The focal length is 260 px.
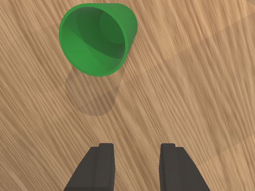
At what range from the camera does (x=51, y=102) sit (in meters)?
0.415

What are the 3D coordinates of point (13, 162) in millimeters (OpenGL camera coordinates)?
(-227, -134, -519)

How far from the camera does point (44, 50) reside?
0.372 metres

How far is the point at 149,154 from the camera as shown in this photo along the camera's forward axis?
0.406 m

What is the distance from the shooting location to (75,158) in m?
0.460

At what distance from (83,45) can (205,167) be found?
0.836ft

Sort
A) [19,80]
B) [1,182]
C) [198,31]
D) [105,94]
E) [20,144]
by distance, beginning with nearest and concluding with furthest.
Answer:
[198,31] < [105,94] < [19,80] < [20,144] < [1,182]

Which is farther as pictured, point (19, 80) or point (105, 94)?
point (19, 80)

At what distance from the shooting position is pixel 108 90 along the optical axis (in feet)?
1.220

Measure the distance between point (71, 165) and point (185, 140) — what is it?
221mm

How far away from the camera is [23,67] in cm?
39.8

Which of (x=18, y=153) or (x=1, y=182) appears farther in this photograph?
(x=1, y=182)

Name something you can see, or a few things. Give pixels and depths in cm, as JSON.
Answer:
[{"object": "cup", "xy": [98, 36], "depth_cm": 32.0}]

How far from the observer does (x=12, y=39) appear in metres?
0.379

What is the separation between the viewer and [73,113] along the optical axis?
0.412 metres

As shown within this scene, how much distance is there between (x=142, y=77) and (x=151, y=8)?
9.1 centimetres

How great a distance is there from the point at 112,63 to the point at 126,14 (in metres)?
0.054

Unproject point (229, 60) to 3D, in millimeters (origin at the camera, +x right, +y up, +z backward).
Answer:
(122, 42, -301)
